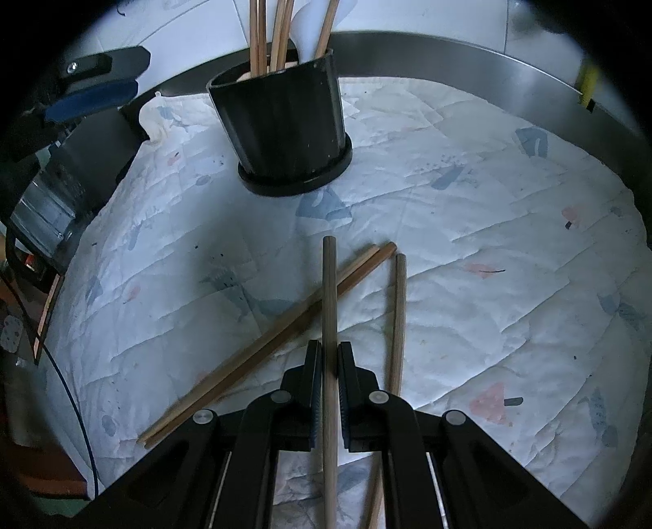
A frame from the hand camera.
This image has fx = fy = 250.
Estimate the camera's range to the single wooden chopstick at (328, 293).
Answer:
~5.6 inches.
Please identify which of the point at (150, 196) and the point at (380, 361) is nearest the camera.
Answer:
The point at (380, 361).
Next, the distance between the black holder at (285, 134) and the single wooden chopstick at (328, 293).
Answer:
~4.6 inches.
Which one is less deep in the scene, the point at (443, 380) or the point at (438, 97)?
Answer:
The point at (443, 380).
Work out how far the black holder at (285, 134) is from the camera's viewpoint.
Answer:
~6.2 inches.
Range to the point at (450, 110)?
Answer:
~8.1 inches.
